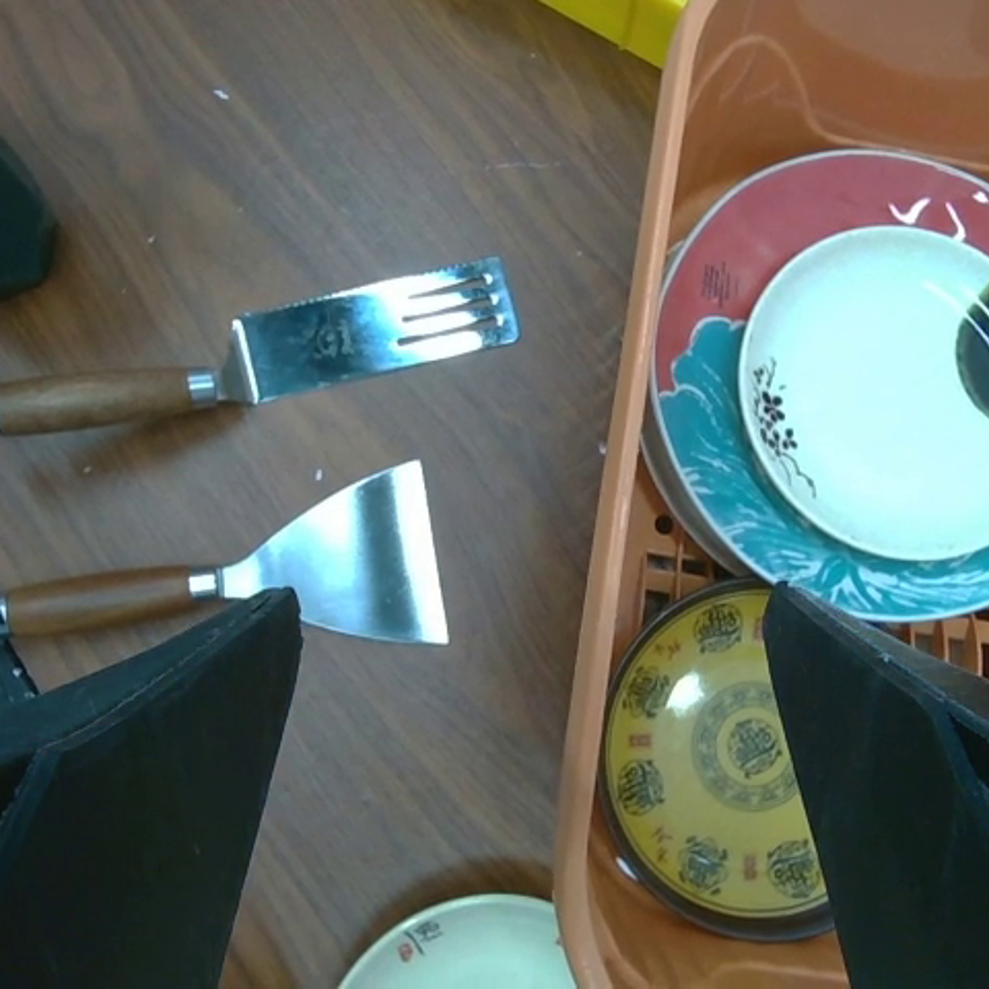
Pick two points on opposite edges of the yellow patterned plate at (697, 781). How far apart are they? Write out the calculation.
Real span ≈ 13.6 cm
Opposite edges: (668, 610), (731, 934)
Span in pixels = √((731 - 668)² + (934 - 610)²) = 330 px
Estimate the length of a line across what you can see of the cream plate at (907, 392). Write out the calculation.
Real span ≈ 15.0 cm
Opposite edges: (905, 227), (905, 559)
Span in pixels = 559 - 227 = 332 px
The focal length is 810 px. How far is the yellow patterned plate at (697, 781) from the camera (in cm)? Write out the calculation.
Distance from the camera = focal length × real span / span in pixels = 810 × 13.6 / 330 = 33.4 cm
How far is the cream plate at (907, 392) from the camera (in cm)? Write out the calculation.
Distance from the camera = focal length × real span / span in pixels = 810 × 15.0 / 332 = 36.6 cm
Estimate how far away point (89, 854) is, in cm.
8.0
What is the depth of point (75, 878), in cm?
7.8
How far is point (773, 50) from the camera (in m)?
0.31
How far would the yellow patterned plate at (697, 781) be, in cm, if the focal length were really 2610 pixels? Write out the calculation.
Distance from the camera = focal length × real span / span in pixels = 2610 × 13.6 / 330 = 107.6 cm
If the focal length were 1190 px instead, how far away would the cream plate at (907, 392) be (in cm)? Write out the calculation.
Distance from the camera = focal length × real span / span in pixels = 1190 × 15.0 / 332 = 53.8 cm
